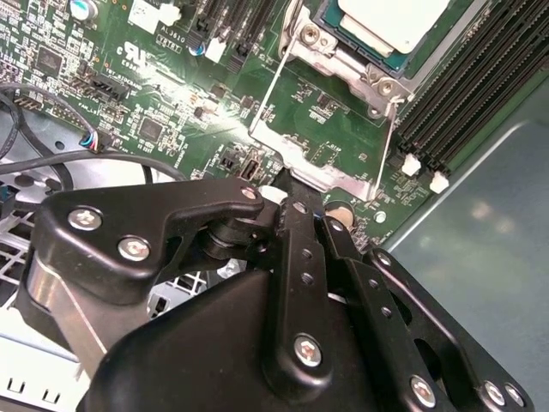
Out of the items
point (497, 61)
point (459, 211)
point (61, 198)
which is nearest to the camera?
point (61, 198)

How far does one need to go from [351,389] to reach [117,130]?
18.0cm

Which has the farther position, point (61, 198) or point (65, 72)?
point (65, 72)

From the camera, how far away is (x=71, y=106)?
0.170 m

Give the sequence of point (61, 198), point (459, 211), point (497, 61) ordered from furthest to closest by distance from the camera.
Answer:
point (459, 211), point (497, 61), point (61, 198)

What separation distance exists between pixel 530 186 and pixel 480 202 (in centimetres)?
2.4

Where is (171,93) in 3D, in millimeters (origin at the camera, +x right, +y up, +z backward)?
(-54, 59, -180)

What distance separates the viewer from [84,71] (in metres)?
0.174

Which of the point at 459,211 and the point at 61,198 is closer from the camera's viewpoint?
the point at 61,198

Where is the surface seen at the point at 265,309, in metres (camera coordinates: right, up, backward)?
(-0.002, -0.023, -0.075)

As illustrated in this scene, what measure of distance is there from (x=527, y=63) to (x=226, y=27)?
0.483 ft

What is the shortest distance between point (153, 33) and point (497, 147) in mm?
187

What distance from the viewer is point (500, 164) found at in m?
0.175

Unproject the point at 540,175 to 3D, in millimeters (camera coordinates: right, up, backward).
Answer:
(122, 13, -153)

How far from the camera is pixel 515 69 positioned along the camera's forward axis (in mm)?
167

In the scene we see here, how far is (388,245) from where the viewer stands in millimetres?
225

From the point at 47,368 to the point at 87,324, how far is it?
156 mm

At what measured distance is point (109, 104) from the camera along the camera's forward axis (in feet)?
0.603

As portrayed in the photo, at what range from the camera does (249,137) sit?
0.629ft

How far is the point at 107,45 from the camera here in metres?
0.168

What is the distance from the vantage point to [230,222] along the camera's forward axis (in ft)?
0.351

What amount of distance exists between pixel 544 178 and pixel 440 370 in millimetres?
112

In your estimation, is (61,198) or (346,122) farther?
(346,122)
